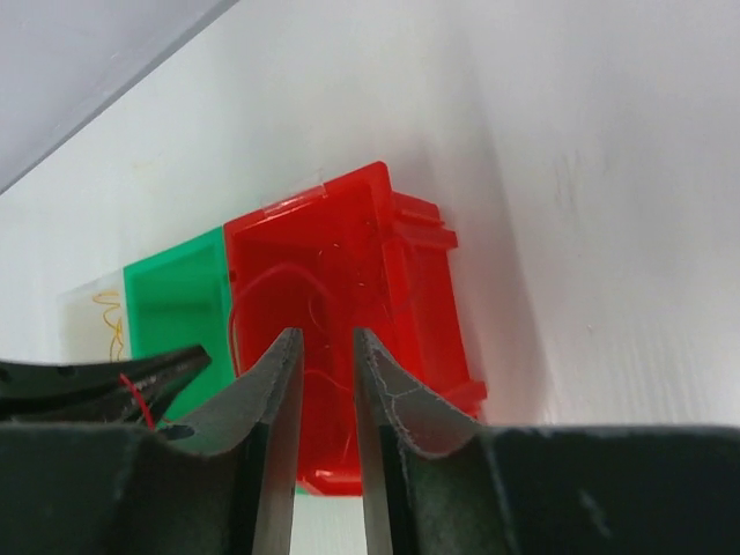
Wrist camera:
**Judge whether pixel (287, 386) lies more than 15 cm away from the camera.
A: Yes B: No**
B: No

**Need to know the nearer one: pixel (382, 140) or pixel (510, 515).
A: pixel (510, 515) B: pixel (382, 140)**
A: pixel (510, 515)

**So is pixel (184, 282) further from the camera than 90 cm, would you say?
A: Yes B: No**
B: No

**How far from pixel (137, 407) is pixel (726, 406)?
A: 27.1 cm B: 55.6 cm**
A: 27.1 cm

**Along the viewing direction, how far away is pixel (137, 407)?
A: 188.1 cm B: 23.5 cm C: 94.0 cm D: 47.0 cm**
B: 23.5 cm

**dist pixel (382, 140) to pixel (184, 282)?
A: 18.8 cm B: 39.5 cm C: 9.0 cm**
A: 18.8 cm

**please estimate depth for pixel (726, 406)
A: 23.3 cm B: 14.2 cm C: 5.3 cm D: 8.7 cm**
A: 23.3 cm

